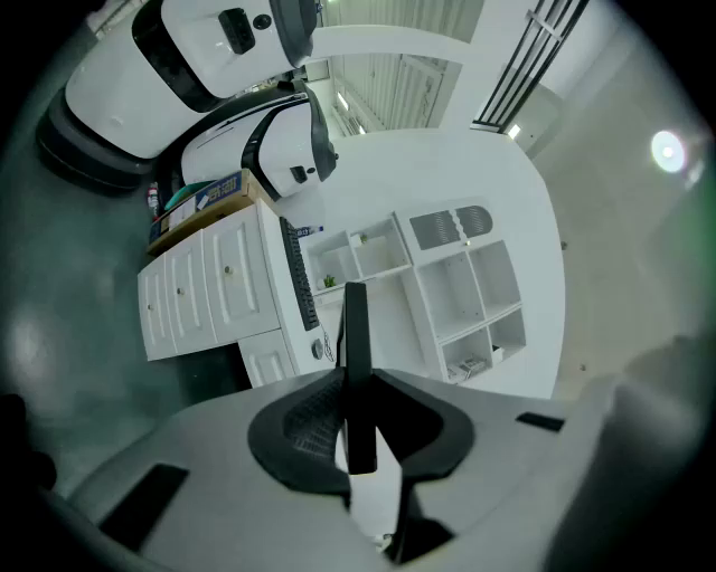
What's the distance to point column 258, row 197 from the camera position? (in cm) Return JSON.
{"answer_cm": 62.0}
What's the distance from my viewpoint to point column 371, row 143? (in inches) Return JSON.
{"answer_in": 52.3}
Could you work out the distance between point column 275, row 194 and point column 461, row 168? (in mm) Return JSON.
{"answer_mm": 1649}
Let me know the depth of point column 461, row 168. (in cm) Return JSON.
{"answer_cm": 126.7}
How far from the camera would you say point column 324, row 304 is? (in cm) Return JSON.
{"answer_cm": 75.8}
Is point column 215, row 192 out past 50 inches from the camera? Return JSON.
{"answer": false}
